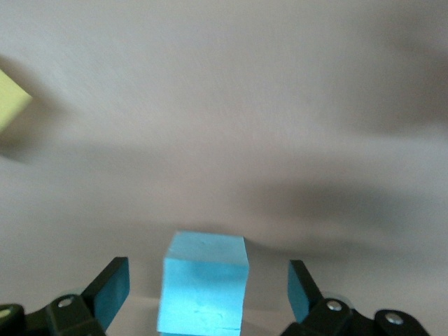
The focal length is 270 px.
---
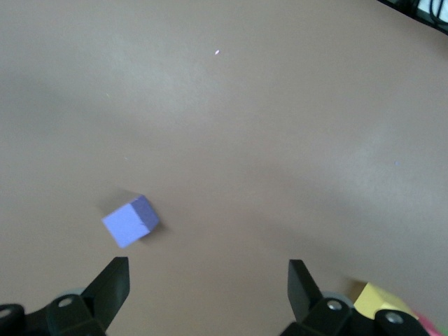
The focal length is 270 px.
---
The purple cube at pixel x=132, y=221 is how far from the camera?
around 44.9 centimetres
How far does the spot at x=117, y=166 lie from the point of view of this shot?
around 49.8 centimetres
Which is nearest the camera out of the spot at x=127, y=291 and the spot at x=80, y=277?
the spot at x=127, y=291
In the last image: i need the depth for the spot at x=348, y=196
around 47.8 centimetres
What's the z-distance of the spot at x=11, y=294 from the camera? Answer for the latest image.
around 55.3 centimetres
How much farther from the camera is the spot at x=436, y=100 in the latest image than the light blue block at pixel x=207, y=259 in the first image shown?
24.8 centimetres
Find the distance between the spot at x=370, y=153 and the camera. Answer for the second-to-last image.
around 24.2 centimetres
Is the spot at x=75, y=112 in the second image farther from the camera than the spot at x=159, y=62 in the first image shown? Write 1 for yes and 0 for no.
1
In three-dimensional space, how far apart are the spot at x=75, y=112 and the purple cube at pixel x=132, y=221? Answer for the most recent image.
around 22.6 centimetres
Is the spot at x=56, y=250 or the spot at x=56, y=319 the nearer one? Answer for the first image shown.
the spot at x=56, y=319
